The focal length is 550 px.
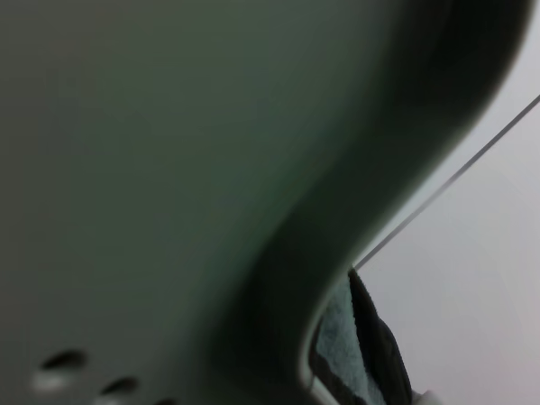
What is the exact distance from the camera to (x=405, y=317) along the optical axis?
1.477ft

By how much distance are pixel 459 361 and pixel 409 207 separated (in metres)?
0.135

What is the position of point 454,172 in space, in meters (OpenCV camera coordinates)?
(0.151, -0.024, 0.453)

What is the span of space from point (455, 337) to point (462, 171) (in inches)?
5.40

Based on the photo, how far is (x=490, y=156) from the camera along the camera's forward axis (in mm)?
458

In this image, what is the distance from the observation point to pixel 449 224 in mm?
454

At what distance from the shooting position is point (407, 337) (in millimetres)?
451

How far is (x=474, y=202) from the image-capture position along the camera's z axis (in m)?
0.458

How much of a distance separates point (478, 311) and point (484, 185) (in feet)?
0.345

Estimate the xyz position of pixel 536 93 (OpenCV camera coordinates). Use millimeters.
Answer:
(220, -90, 460)

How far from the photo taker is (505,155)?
18.14 inches

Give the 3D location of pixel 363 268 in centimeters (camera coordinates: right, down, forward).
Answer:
(7.5, 5.3, 44.2)

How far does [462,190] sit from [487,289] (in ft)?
0.280

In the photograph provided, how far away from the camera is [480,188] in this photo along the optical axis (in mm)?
458

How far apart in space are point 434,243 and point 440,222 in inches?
0.73

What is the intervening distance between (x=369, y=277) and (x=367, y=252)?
21 mm

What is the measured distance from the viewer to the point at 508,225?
46.5 centimetres

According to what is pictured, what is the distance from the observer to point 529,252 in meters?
0.470
